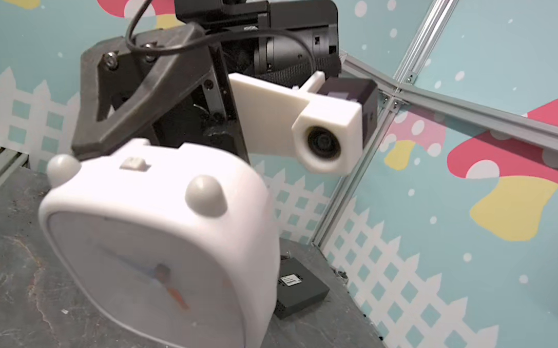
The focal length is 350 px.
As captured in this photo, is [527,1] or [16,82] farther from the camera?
[527,1]

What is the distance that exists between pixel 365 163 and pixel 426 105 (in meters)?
0.196

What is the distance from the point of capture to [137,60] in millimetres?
177

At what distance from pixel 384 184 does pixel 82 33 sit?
0.711 meters

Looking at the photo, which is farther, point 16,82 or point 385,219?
point 385,219

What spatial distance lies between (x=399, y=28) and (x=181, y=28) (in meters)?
0.768

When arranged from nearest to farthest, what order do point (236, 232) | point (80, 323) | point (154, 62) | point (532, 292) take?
point (236, 232) → point (154, 62) → point (80, 323) → point (532, 292)

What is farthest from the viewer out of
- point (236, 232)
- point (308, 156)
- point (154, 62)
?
point (308, 156)

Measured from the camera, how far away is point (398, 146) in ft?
2.804

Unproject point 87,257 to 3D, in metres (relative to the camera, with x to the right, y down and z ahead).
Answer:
(-0.078, 0.031, 0.129)

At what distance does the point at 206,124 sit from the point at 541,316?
56.6 cm

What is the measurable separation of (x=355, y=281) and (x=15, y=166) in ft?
2.534

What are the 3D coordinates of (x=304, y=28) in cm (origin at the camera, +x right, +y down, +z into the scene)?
(1.8, -10.5, 28.6)

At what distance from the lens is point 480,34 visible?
2.463 ft

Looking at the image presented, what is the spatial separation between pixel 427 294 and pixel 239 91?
608mm

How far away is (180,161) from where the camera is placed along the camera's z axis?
12.6 cm

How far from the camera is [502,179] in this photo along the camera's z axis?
63.0 centimetres

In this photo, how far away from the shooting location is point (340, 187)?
93.7 cm

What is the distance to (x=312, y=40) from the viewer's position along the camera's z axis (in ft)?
0.934

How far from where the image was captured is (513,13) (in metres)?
0.703

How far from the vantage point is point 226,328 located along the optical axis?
129 mm

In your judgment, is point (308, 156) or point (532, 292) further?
point (532, 292)

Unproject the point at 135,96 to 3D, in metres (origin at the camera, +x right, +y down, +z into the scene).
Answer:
(-0.066, -0.033, 0.153)
